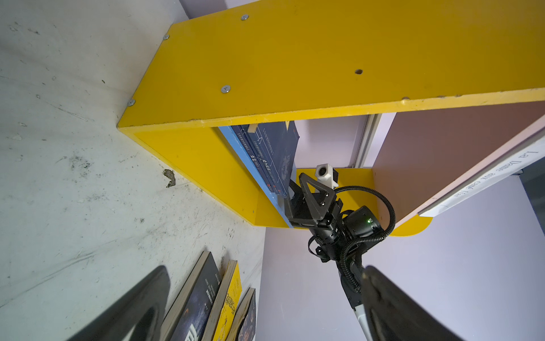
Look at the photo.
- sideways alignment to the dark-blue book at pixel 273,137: Right: 1 cm
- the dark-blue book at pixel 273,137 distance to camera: 26 cm
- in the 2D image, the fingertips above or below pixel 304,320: Above
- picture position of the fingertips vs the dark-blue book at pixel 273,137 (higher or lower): Lower
